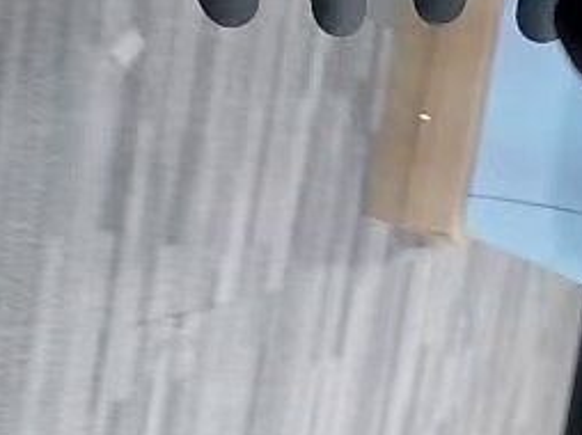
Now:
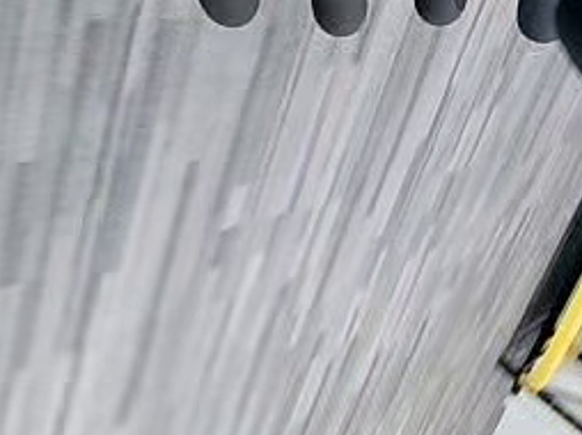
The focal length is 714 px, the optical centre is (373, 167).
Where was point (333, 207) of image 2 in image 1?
out of view
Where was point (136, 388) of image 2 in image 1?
out of view
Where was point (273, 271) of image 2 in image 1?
out of view
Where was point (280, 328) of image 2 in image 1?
out of view
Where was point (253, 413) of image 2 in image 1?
out of view
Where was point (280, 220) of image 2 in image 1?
out of view
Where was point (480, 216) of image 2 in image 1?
out of view
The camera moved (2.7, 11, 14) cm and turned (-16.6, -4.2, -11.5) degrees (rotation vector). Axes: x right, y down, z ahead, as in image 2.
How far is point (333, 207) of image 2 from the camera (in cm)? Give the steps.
In image 1: out of view, so can't triangulate
Estimated depth ≈ 111.9 cm
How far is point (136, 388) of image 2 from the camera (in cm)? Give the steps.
In image 1: out of view, so can't triangulate
Estimated depth ≈ 100.9 cm
